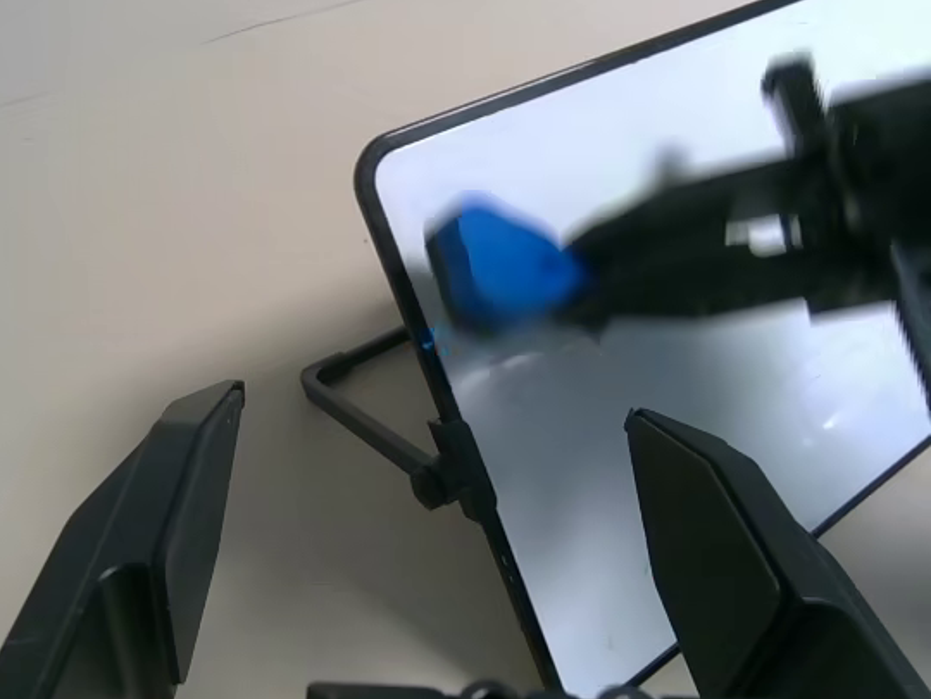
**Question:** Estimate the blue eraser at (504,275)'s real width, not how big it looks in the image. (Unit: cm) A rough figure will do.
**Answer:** Roughly 4 centimeters.

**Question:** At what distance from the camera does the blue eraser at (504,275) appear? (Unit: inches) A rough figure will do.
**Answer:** 7 inches or so.

